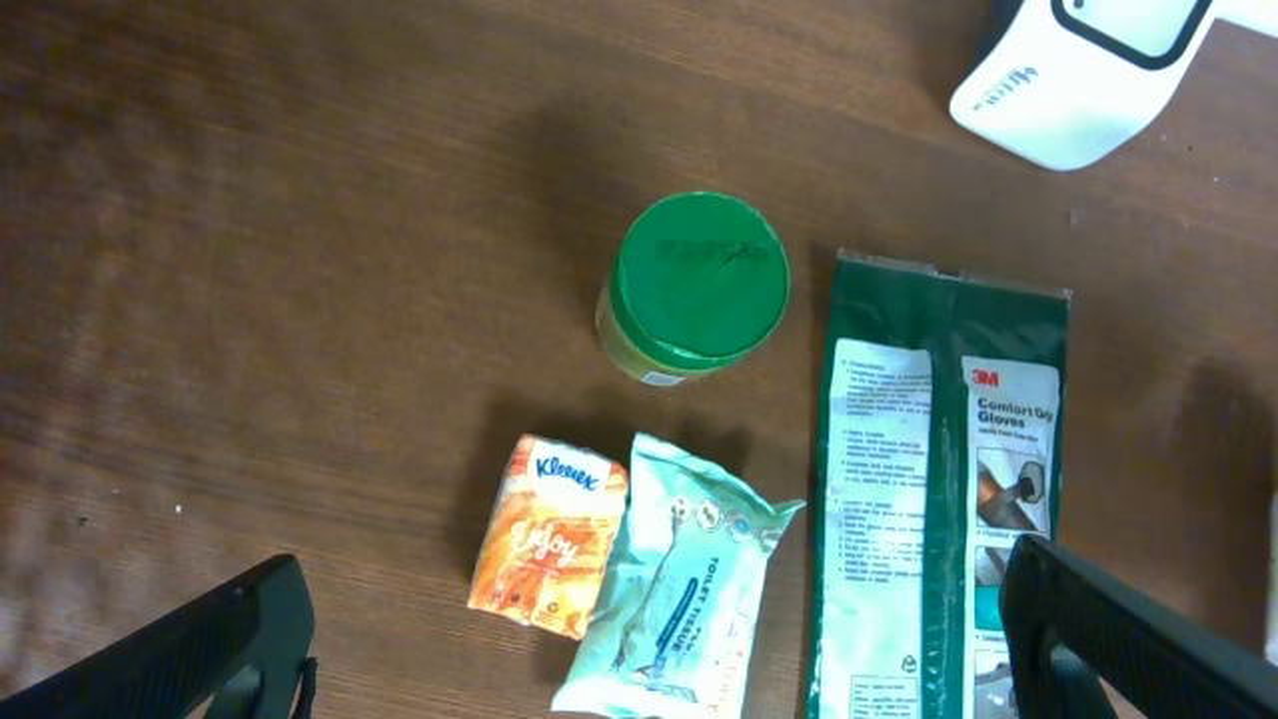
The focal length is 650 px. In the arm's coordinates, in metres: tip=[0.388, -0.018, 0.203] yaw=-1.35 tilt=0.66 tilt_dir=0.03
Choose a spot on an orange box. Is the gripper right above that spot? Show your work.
Orange box: at (562, 500)
Where the gripper would land: (570, 522)
Error right in the picture ≈ -0.003 m
Error up in the picture ≈ 0.009 m
Picture right, in the arm's axes = (cos(yaw), sin(yaw)) = (cos(-1.35), sin(-1.35)) = (0.219, -0.976)
Picture up, in the arm's axes = (-sin(yaw), cos(yaw)) = (0.976, 0.219)
Move = error right × picture right + error up × picture up = -0.003 × (0.219, -0.976) + 0.009 × (0.976, 0.219) = (0.008, 0.005) m
New position = tip + move = (0.388, -0.018) + (0.008, 0.005) = (0.396, -0.013) m
Distance to move = √(0.008² + 0.005²) = 0.009 m
Lined up (within 0.02 m)? 0.009 < 0.02, so yes
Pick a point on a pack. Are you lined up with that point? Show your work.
Pack: at (943, 378)
Where the gripper would land: (570, 522)
Error right in the picture ≈ 0.190 m
Error up in the picture ≈ 0.072 m
Picture right, in the arm's axes = (cos(yaw), sin(yaw)) = (cos(-1.35), sin(-1.35)) = (0.219, -0.976)
Picture up, in the arm's axes = (-sin(yaw), cos(yaw)) = (0.976, 0.219)
Move = error right × picture right + error up × picture up = 0.190 × (0.219, -0.976) + 0.072 × (0.976, 0.219) = (0.112, -0.170) m
New position = tip + move = (0.388, -0.018) + (0.112, -0.170) = (0.500, -0.188) m
Distance to move = √(0.112² + (-0.170)²) = 0.204 m
Lined up (within 0.02 m)? 0.204 ≥ 0.02, so no
